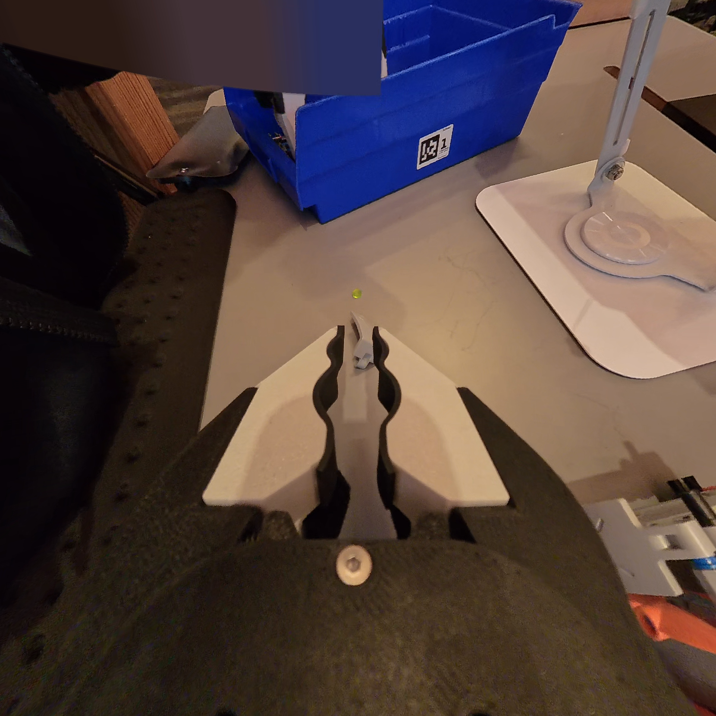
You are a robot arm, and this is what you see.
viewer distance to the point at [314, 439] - 0.077 meters
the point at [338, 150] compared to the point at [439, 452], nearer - The point at [439, 452]
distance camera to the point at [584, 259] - 0.243 meters
